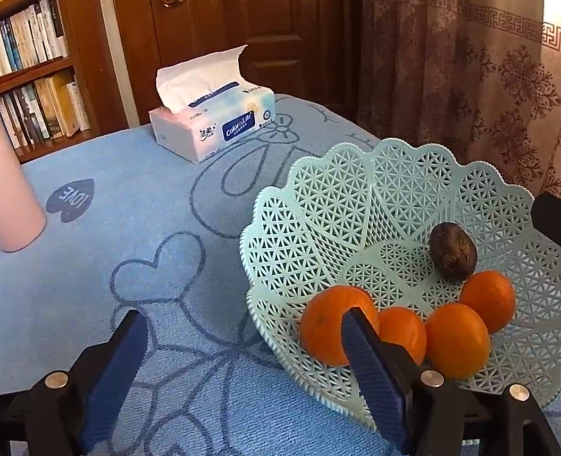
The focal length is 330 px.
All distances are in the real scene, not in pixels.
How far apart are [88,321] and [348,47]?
1126mm

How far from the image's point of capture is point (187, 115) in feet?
1.053

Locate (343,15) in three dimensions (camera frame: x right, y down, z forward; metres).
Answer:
(0.232, -0.713, 0.927)

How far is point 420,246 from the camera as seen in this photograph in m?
0.235

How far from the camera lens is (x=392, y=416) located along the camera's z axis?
0.229 feet

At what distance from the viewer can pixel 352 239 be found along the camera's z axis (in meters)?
0.239

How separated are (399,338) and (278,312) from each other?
0.064m

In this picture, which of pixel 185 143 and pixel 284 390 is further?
pixel 185 143

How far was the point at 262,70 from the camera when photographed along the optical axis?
1.018 meters

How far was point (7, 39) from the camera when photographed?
24.61 inches

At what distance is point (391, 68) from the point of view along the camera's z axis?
29.71 inches

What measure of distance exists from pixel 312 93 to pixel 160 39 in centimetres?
55.6

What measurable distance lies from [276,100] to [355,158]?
0.255m

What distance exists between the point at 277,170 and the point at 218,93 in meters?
0.125

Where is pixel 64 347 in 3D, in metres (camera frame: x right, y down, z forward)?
(-0.141, 0.081, 0.172)

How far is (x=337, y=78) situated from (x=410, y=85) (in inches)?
16.11

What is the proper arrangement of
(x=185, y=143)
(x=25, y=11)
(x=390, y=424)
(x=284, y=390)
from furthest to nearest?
(x=25, y=11), (x=185, y=143), (x=284, y=390), (x=390, y=424)

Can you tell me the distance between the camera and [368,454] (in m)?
0.132

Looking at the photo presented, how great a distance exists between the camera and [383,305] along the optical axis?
0.651ft

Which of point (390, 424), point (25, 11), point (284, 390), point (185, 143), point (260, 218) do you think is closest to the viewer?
point (390, 424)

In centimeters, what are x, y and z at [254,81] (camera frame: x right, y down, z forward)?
(-7.8, -50.1, 104.0)

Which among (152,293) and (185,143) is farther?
(185,143)

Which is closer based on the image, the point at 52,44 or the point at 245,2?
the point at 52,44
